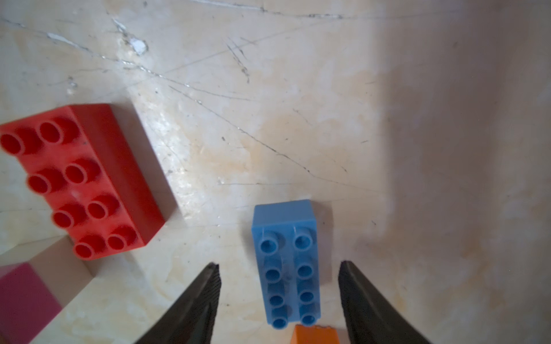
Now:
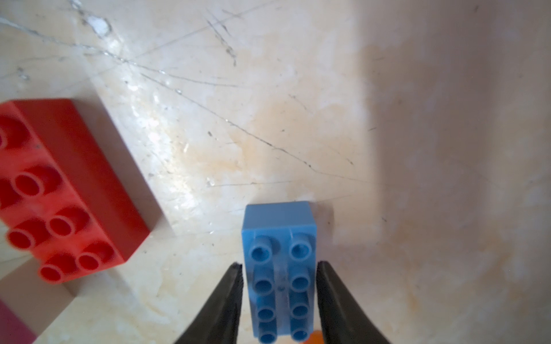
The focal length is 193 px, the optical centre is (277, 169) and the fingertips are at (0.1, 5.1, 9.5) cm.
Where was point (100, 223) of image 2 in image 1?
[127, 210]
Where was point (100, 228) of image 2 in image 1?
[127, 214]
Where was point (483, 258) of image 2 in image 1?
[465, 264]
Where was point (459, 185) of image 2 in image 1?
[442, 195]
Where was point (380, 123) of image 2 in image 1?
[372, 137]
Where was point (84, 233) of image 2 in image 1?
[114, 218]
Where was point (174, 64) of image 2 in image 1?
[197, 79]
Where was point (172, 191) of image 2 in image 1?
[187, 187]
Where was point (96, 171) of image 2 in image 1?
[125, 166]
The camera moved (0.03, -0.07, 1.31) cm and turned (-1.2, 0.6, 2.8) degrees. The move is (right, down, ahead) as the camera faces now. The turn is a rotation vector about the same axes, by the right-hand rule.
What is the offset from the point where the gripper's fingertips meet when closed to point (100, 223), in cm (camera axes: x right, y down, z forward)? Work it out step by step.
Match in image 1: (127, 210)
Lens distortion: small
Corrected for the turn = (127, 210) rotated by (1.2, -0.6, -2.8) degrees = (127, 213)
Disparity in x = 127 - 100 = 27 px
Pixels from centre = 127 - 277 = -150 px
Depth = (focal length * move right - pixels from centre * move ahead) / disparity = (193 * 0.03 - (-150) * 1.31) / 27 = (5.79 - (-196.5)) / 27 = 202.29 / 27 = 7.5 cm
Right of the camera = (x - centre x) * depth / focal length = (100 - 277) * 7.5 / 193 = -6.9 cm
Down from the camera = (y - centre y) * depth / focal length = (223 - 169) * 7.5 / 193 = 2.1 cm
Offset = (right, down, depth) - fingertips = (-6.9, 2.1, 7.5) - (0.1, 5.1, 9.5) = (-7.0, -3.0, -2.0) cm
Is that point where the fingertips would close? no
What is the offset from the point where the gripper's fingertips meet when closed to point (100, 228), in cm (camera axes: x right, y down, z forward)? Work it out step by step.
Match in image 1: (127, 214)
Lens distortion: small
Corrected for the turn = (127, 214) rotated by (1.2, -0.6, -2.8) degrees = (127, 217)
Disparity in x = 127 - 100 = 27 px
Pixels from centre = 127 - 277 = -150 px
Depth = (focal length * move right - pixels from centre * move ahead) / disparity = (193 * 0.03 - (-150) * 1.31) / 27 = (5.79 - (-196.5)) / 27 = 202.29 / 27 = 7.5 cm
Right of the camera ≈ -6.9 cm
Down from the camera ≈ 2.1 cm
Offset = (right, down, depth) - fingertips = (-6.9, 2.1, 7.5) - (0.1, 5.1, 9.5) = (-7.0, -3.0, -2.0) cm
Is that point where the fingertips would close? no
